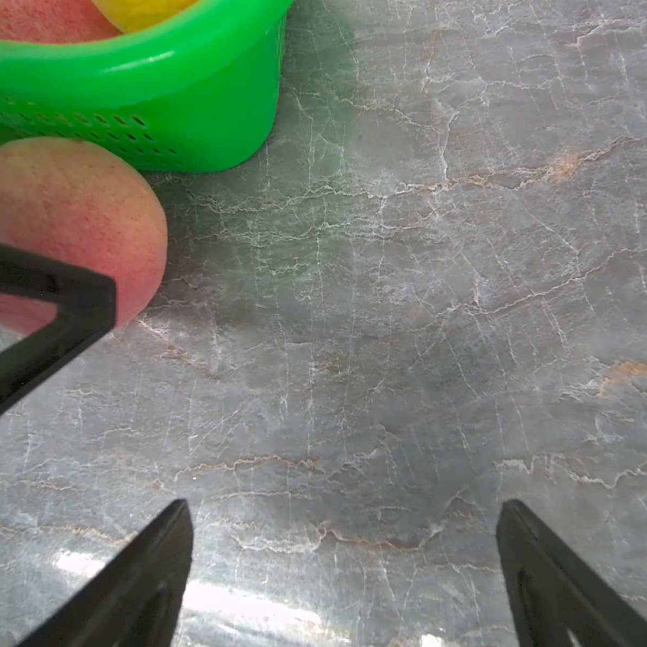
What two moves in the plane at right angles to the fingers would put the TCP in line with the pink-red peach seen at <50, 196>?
left by 9.6 centimeters, up by 6.7 centimeters
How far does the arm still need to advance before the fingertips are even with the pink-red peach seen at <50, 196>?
6.0 centimeters
